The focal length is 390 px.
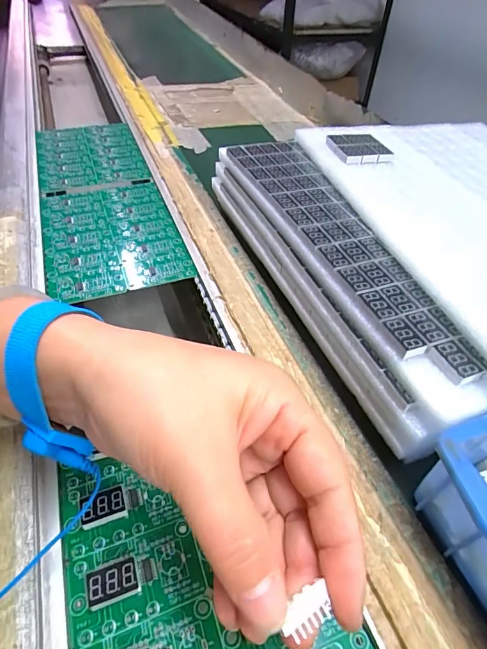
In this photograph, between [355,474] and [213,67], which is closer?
[355,474]

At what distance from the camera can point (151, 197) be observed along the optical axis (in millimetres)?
445

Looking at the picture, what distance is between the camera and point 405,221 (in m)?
0.29

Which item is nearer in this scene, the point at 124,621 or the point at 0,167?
the point at 124,621

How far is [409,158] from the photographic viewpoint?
0.35 m

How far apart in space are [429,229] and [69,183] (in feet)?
1.32

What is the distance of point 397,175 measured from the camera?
321 mm

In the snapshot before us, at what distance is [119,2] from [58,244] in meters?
1.42

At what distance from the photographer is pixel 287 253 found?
0.29 m

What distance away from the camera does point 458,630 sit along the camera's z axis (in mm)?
173

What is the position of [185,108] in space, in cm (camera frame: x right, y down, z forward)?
(-9.6, -35.9, 65.2)

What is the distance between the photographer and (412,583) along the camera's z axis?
185 mm

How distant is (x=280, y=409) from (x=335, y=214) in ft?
0.64

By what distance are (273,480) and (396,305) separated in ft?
0.41

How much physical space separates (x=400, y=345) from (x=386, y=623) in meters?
0.13

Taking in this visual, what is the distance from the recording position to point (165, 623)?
17.9cm

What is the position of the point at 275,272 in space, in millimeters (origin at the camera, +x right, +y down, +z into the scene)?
(25, -41, 310)

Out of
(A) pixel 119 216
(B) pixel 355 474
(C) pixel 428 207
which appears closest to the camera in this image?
(B) pixel 355 474

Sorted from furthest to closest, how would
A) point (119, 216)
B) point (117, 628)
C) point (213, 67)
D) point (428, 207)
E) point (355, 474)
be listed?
point (213, 67) → point (119, 216) → point (428, 207) → point (355, 474) → point (117, 628)

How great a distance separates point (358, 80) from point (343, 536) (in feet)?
9.03

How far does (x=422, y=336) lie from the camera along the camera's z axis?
20.9 centimetres

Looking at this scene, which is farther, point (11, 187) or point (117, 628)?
point (11, 187)

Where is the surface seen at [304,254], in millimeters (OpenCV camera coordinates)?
(42, -48, 268)
